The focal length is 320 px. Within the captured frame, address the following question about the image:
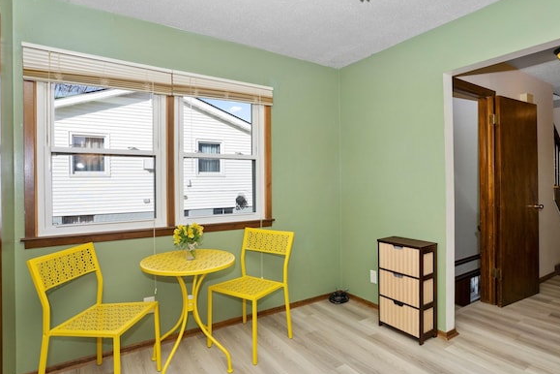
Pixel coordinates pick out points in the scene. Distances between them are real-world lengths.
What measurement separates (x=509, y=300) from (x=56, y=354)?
4.10 metres

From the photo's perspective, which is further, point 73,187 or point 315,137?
point 315,137

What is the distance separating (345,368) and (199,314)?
1297 millimetres

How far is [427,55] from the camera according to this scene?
2.76 meters

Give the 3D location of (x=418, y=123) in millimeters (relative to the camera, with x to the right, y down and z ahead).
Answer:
(1239, -569, 2858)

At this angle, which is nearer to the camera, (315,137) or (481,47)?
(481,47)

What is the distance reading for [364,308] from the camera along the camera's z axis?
3344mm

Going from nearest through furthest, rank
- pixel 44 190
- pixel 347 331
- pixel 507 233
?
pixel 44 190
pixel 347 331
pixel 507 233

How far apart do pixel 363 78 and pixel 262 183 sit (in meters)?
1.54

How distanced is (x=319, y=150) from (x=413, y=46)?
1355mm

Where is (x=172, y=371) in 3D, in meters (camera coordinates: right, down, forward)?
(-0.74, 1.28, 2.30)

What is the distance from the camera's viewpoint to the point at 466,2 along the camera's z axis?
2.28 metres

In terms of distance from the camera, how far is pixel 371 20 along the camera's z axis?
8.38 feet

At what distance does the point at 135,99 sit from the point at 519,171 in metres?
3.90

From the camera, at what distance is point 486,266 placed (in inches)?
133

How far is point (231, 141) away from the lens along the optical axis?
307 cm

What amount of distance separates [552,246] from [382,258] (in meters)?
2.99

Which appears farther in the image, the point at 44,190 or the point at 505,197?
the point at 505,197

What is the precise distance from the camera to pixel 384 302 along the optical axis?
115 inches

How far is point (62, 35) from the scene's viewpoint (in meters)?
2.32

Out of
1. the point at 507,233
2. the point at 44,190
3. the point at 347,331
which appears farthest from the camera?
the point at 507,233

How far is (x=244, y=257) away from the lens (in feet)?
9.87

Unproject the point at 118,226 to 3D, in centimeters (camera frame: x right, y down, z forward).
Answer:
(-125, 30, 255)
